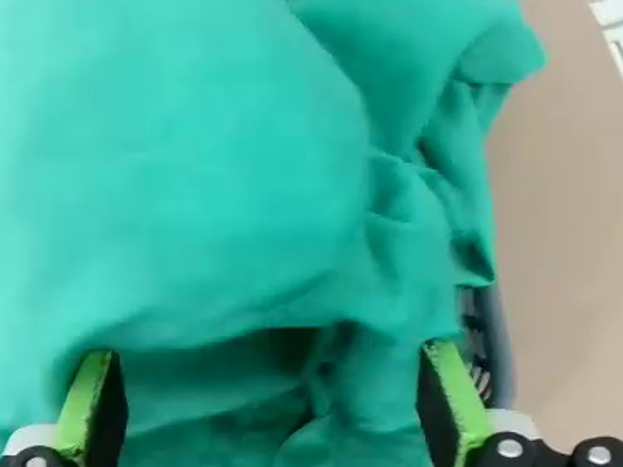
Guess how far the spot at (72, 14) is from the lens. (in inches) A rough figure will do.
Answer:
Its depth is about 5 in.
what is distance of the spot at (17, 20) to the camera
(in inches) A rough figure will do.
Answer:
Roughly 5 in from the viewpoint.
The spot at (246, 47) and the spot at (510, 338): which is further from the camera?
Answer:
The more distant is the spot at (510, 338).
